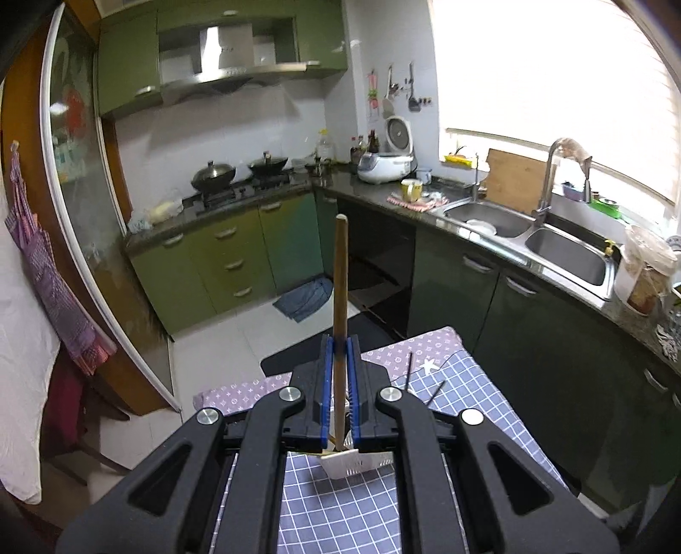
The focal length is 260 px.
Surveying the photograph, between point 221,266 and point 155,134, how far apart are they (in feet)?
3.741

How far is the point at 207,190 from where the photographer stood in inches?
58.92

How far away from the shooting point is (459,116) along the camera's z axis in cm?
115.7

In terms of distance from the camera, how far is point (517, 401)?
800 mm

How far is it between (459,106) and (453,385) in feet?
4.670

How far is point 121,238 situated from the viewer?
1.191m

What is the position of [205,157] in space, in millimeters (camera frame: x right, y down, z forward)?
(-993, -914, 1632)

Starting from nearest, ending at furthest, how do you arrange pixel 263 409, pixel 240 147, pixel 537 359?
pixel 263 409 < pixel 537 359 < pixel 240 147

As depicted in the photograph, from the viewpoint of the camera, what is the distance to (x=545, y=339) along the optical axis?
2.101 ft

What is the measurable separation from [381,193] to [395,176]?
0.724 feet

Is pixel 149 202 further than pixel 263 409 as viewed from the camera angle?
Yes

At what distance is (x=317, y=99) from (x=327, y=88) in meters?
0.142

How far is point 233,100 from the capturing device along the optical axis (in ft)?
5.016

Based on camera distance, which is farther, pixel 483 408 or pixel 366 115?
pixel 366 115

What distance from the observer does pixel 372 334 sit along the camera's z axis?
157.2 centimetres

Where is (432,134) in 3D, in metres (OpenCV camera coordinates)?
(0.568, -0.871, 1.329)

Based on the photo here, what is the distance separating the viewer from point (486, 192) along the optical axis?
112.8 centimetres
